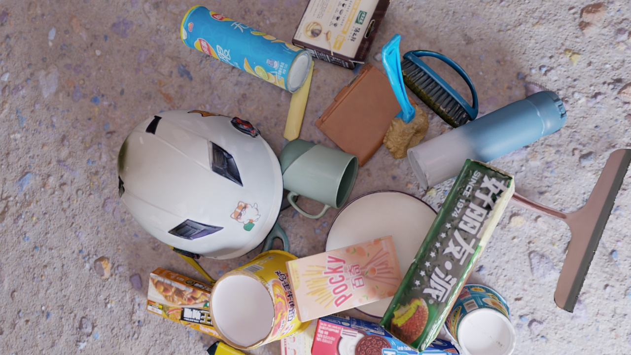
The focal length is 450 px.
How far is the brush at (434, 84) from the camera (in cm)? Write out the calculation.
Opposite edges: (404, 53), (475, 118)
Actual span across the line of sight ~ 14.3 cm
Span in pixels = sqrt((475 - 404)**2 + (118 - 53)**2) = 96 px
Distance = focal length * actual span / span in pixels = 450 * 14.3 / 96 = 67.0 cm
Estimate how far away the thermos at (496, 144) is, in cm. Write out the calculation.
Opposite edges: (413, 171), (563, 104)
Actual span across the line of sight ~ 23.1 cm
Span in pixels = sqrt((563 - 413)**2 + (171 - 104)**2) = 164 px
Distance = focal length * actual span / span in pixels = 450 * 23.1 / 164 = 63.4 cm
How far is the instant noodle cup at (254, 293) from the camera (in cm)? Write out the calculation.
Opposite edges: (296, 257), (223, 340)
Actual span across the line of sight ~ 16.3 cm
Span in pixels = sqrt((296 - 223)**2 + (340 - 257)**2) = 111 px
Distance = focal length * actual span / span in pixels = 450 * 16.3 / 111 = 66.1 cm
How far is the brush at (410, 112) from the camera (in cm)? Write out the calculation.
Opposite edges: (397, 33), (401, 159)
Actual span across the line of sight ~ 16.6 cm
Span in pixels = sqrt((401 - 397)**2 + (159 - 33)**2) = 126 px
Distance = focal length * actual span / span in pixels = 450 * 16.6 / 126 = 59.3 cm
